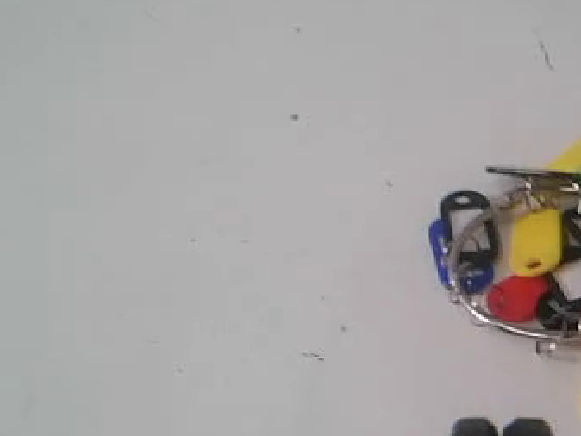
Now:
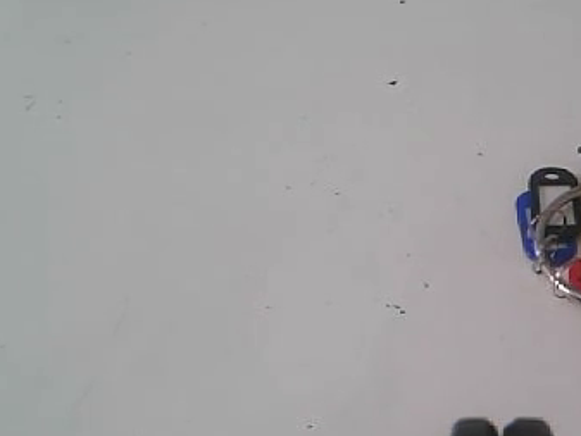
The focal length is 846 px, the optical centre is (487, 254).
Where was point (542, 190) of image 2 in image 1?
[453, 216]
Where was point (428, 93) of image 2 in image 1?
[331, 125]
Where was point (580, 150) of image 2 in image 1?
[488, 170]
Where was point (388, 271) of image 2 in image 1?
[303, 318]
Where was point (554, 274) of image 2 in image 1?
[470, 303]
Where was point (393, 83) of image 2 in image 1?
[295, 117]
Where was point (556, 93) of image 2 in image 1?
[460, 112]
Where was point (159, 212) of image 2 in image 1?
[57, 282]
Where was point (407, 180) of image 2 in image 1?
[316, 218]
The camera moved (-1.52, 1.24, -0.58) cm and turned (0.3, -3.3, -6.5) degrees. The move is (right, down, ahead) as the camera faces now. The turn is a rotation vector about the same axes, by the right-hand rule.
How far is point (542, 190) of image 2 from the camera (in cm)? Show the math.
Same point in image 1: (453, 216)
Lens distortion: small
With the camera's turn undone = (453, 216) rotated by (-0.3, 3.3, 6.5) degrees = (506, 220)
Disparity in x = 506 - 542 = -36 px
Pixels from centre = 506 - 487 = 19 px
Depth = (focal length × move right - pixels from centre × move ahead) / disparity = (846 × (-1.52) - 19 × (-0.58)) / (-36) = (-1285.92 - (-11.02)) / (-36) = -1274.9 / (-36) = 35.4 cm
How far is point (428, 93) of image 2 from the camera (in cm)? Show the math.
Same point in image 1: (331, 125)
Lens distortion: small
With the camera's turn undone = (331, 125) rotated by (-0.3, 3.3, 6.5) degrees = (396, 117)
Disparity in x = 396 - 428 = -32 px
Pixels from centre = 396 - 487 = -91 px
Depth = (focal length × move right - pixels from centre × move ahead) / disparity = (846 × (-1.52) - (-91) × (-0.58)) / (-32) = (-1285.92 - 52.78) / (-32) = -1338.7 / (-32) = 41.8 cm
